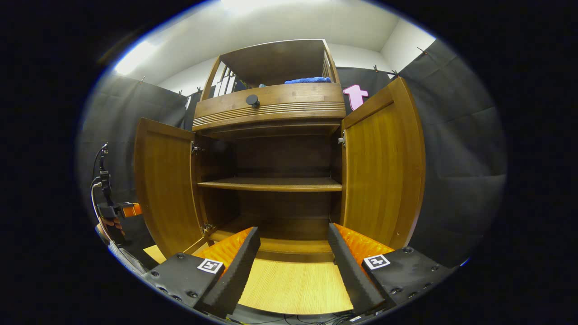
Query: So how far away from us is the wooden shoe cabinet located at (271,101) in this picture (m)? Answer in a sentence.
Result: Its depth is about 0.427 meters.
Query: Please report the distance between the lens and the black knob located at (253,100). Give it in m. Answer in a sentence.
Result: The black knob located at (253,100) sits about 0.395 meters away.
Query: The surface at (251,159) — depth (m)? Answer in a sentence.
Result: The surface at (251,159) sits about 0.851 meters away.
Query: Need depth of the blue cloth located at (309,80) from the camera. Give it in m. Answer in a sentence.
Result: The blue cloth located at (309,80) sits about 0.446 meters away.
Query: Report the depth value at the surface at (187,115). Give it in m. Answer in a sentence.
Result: The depth is 1.146 meters.
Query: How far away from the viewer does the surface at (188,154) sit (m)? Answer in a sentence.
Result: It's 0.459 meters away.
